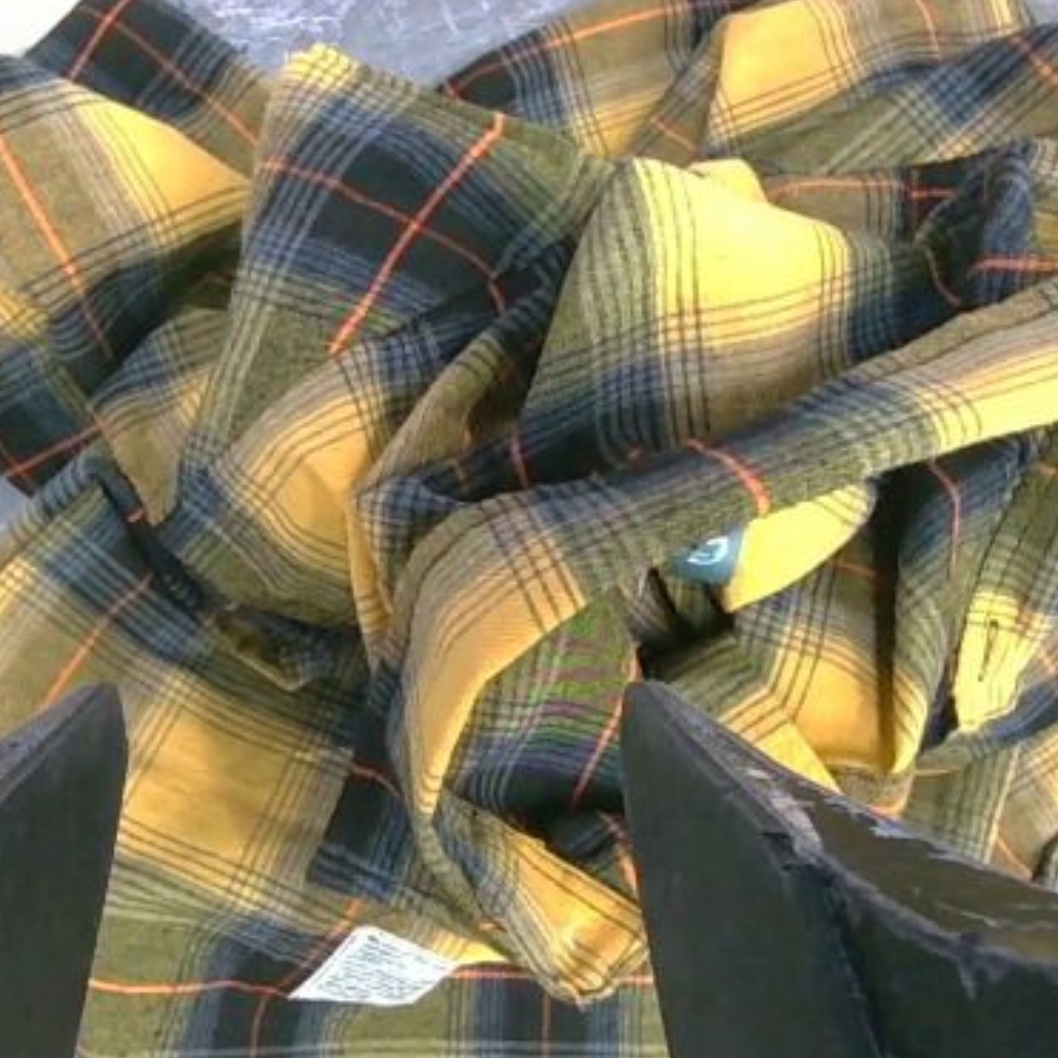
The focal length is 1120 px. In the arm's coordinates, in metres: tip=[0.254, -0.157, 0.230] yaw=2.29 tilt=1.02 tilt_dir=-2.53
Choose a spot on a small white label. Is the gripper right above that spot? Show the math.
Small white label: at (377, 968)
Going straight down, the gripper lands at: (266, 711)
Offset right in the picture ≈ 0.030 m
Offset up in the picture ≈ -0.072 m
Picture right, in the arm's axes = (cos(yaw), sin(yaw)) = (cos(2.29), sin(2.29)) = (-0.659, 0.752)
Picture up, in the arm's axes = (-sin(yaw), cos(yaw)) = (-0.752, -0.659)
Move = offset right × picture right + offset up × picture up = 0.030 × (-0.659, 0.752) + (-0.072) × (-0.752, -0.659) = (0.034, 0.070) m
Target = tip + move = (0.254, -0.157) + (0.034, 0.070) = (0.288, -0.087) m
Distance to move = √(0.034² + 0.070²) = 0.078 m
Lined up (within 0.02 m)? 0.078 ≥ 0.02, so no
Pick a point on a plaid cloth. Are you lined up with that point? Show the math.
Plaid cloth: at (839, 275)
Going straight down, the gripper lands at: (266, 711)
Offset right in the picture ≈ 0.124 m
Offset up in the picture ≈ 0.100 m
Picture right, in the arm's axes = (cos(yaw), sin(yaw)) = (cos(2.29), sin(2.29)) = (-0.659, 0.752)
Picture up, in the arm's axes = (-sin(yaw), cos(yaw)) = (-0.752, -0.659)
Move = offset right × picture right + offset up × picture up = 0.124 × (-0.659, 0.752) + 0.100 × (-0.752, -0.659) = (-0.157, 0.027) m
Target = tip + move = (0.254, -0.157) + (-0.157, 0.027) = (0.097, -0.130) m
Distance to move = √((-0.157)² + 0.027²) = 0.159 m
Lined up (within 0.02 m)? 0.159 ≥ 0.02, so no
